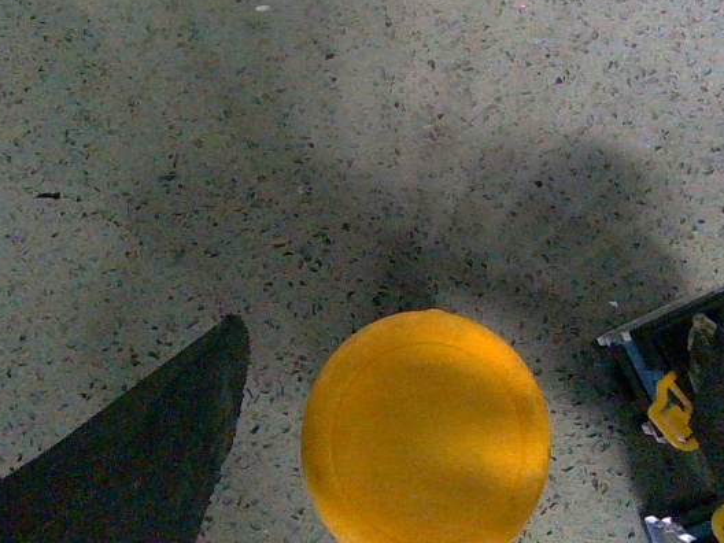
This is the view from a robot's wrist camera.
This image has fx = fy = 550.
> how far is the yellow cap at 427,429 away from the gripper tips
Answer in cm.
2.7 cm from the fingertips.
